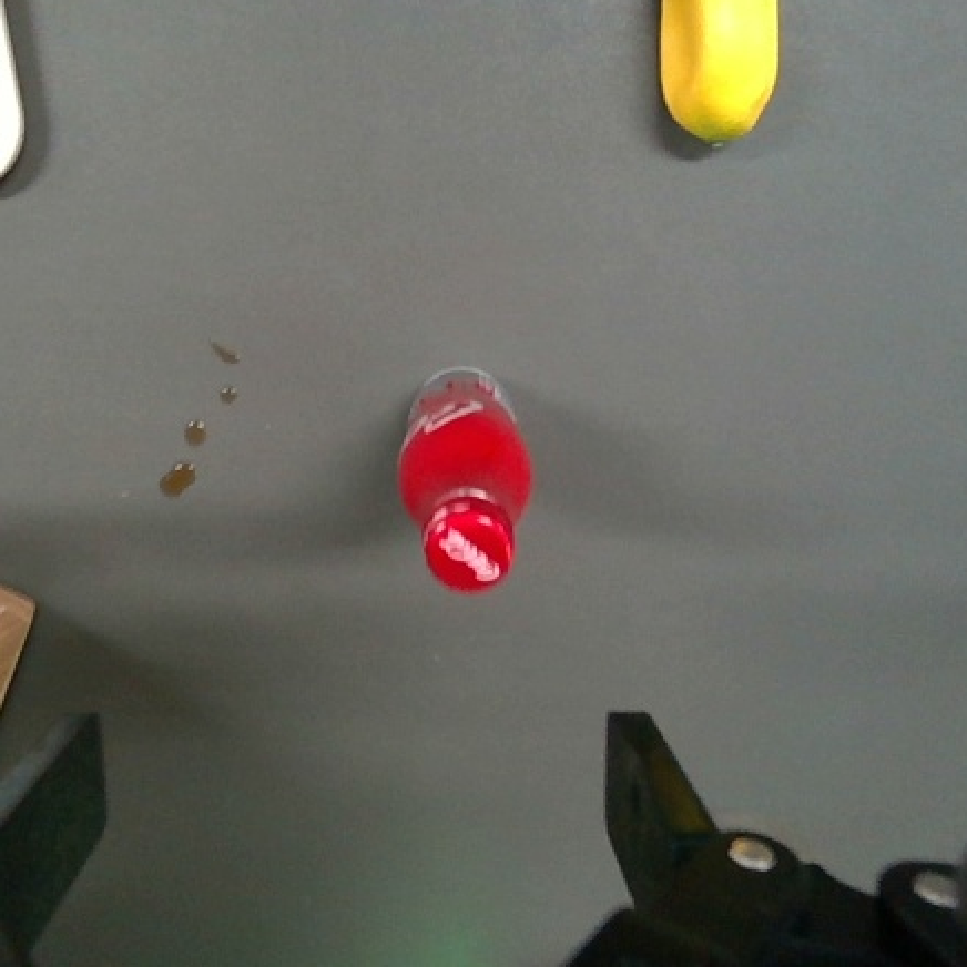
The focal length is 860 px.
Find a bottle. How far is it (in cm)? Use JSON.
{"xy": [464, 462], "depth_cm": 29.2}
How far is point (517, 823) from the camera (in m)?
0.491
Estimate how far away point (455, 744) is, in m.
0.481
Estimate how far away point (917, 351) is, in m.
0.417
